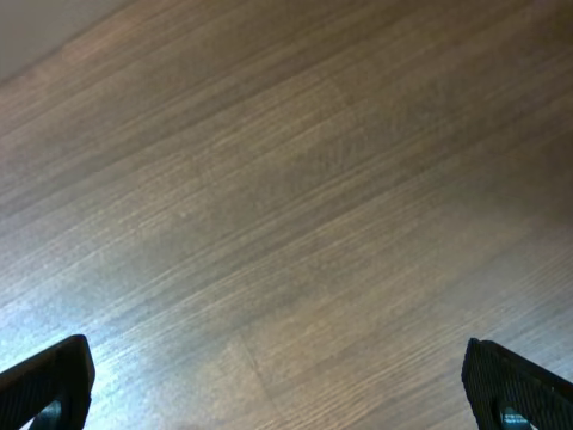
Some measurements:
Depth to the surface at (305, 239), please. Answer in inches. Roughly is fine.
12 in
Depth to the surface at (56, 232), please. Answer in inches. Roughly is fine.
13 in
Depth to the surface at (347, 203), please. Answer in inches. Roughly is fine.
12 in
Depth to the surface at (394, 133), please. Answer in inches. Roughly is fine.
12 in
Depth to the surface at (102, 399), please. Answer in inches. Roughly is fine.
12 in
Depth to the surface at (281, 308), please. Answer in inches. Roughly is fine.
12 in
